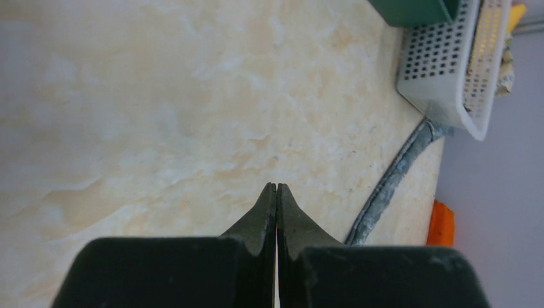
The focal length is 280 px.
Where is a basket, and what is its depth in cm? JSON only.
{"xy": [452, 51], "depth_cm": 38.4}
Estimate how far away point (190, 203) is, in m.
0.223
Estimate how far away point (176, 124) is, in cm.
20.6
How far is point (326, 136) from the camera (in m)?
0.343
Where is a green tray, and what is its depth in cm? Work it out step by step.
Location: (405, 13)
Opposite edges: (380, 13), (457, 13)
Size in pixels = 457 - 380 = 77 px
True size: about 10.4 cm
Depth = focal length * true size / size in pixels = 280 * 10.4 / 77 = 37.8 cm
